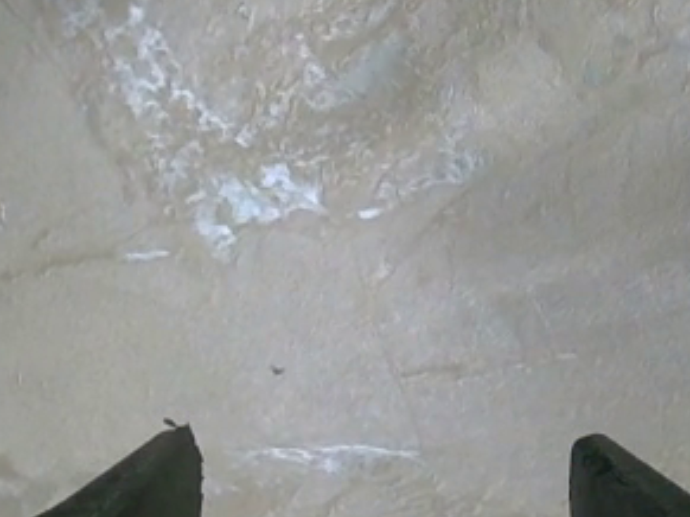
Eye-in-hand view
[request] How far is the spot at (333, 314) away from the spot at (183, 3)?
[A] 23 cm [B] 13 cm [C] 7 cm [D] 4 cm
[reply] [C] 7 cm
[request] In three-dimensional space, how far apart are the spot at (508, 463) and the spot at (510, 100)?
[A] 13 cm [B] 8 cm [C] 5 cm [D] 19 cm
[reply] [B] 8 cm
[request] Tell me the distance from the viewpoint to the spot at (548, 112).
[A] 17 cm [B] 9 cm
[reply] [A] 17 cm
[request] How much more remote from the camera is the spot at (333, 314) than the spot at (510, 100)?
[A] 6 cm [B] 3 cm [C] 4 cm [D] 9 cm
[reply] [B] 3 cm
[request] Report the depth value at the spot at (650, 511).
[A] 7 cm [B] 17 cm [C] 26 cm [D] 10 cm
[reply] [D] 10 cm
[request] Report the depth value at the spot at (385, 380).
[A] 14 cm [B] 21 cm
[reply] [B] 21 cm
